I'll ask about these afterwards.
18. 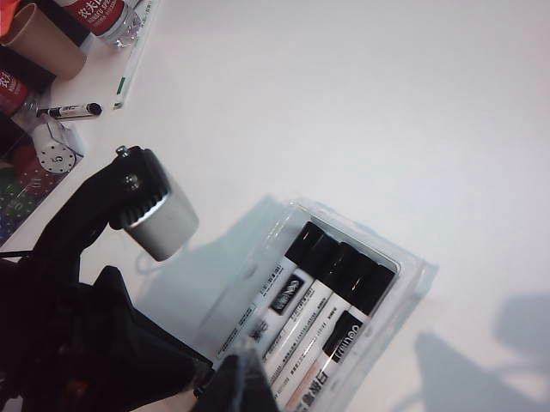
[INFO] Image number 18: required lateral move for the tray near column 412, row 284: right
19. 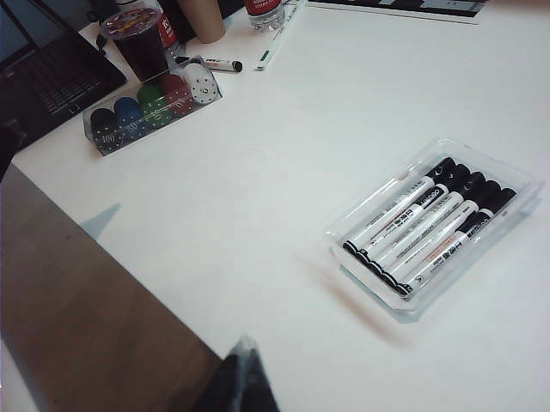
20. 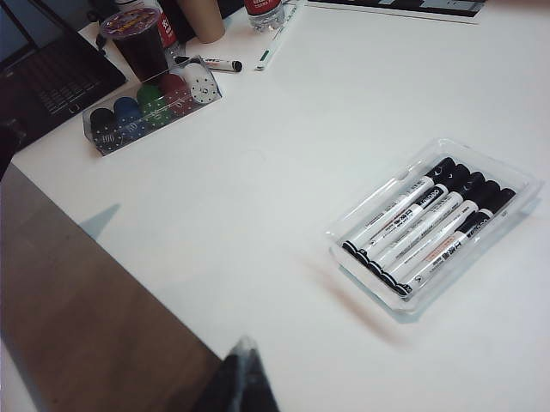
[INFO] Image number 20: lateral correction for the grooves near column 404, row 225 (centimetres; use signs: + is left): -11.7
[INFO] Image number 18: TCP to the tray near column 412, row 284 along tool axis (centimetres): 10.7
